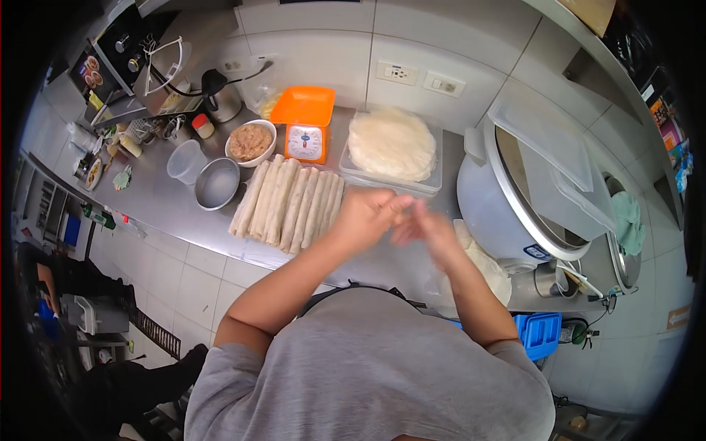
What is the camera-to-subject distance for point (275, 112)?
0.52 metres

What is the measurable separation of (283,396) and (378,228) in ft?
0.69

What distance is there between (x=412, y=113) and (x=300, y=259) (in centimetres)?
64.2

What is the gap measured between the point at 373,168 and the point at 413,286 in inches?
13.98

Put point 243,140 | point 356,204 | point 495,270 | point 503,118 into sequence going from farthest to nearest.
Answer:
point 243,140, point 495,270, point 503,118, point 356,204

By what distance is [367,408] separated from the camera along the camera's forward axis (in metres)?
0.15

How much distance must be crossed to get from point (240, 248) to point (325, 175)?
1.052 feet

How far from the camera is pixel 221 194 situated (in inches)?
23.19

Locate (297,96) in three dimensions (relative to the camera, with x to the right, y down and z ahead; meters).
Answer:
(-0.163, -0.360, 0.535)

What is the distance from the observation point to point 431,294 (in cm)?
58.1

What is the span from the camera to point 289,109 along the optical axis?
0.54 m

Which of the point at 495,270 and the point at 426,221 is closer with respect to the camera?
the point at 426,221

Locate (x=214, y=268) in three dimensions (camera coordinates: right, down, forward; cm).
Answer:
(-103.5, 30.8, 139.9)

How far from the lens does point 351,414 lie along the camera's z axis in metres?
0.14

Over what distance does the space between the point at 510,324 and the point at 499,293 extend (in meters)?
0.29

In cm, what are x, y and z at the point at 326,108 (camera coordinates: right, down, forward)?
(-7.6, -30.3, 52.5)

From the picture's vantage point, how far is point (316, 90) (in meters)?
0.53

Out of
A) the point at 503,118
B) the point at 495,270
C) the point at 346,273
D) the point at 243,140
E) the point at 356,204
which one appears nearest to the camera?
the point at 356,204

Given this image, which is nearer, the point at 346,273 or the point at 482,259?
the point at 482,259

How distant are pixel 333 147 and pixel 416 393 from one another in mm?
670

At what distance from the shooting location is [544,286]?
1.800 ft

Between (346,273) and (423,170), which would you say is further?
(346,273)

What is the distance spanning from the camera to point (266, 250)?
0.58 meters
